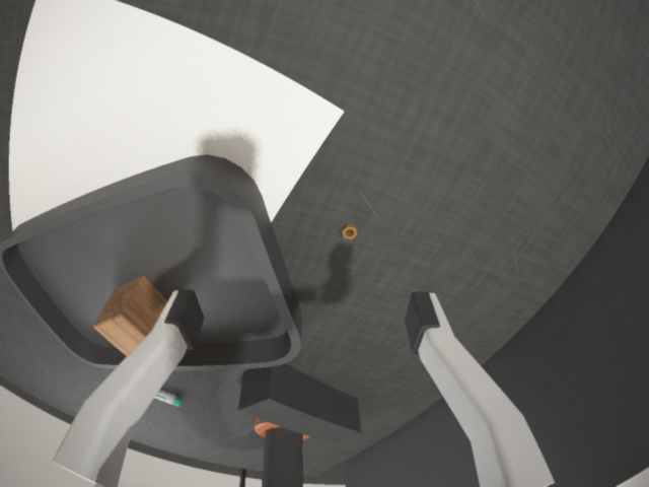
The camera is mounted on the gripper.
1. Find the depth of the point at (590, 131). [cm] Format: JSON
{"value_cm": 16.8}
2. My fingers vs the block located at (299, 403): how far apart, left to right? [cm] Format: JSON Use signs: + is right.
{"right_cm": -1.6}
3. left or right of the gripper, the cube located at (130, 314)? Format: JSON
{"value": "left"}
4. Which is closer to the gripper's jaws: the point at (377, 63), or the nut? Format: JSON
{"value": "nut"}
